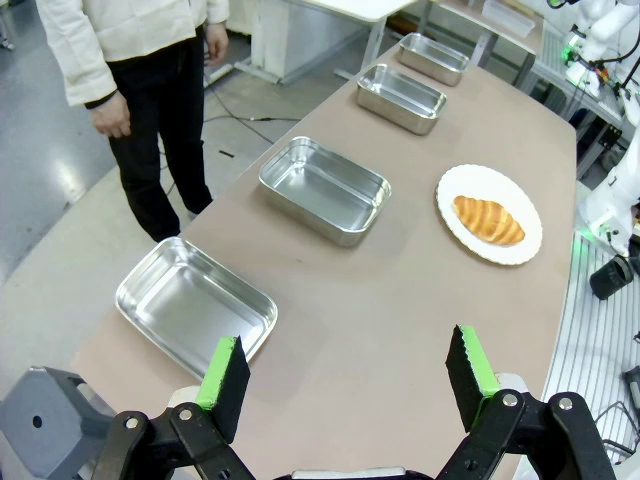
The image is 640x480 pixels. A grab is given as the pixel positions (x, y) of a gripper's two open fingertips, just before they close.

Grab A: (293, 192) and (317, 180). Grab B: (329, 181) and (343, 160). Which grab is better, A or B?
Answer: B

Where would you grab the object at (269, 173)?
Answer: [[361, 216], [381, 226]]

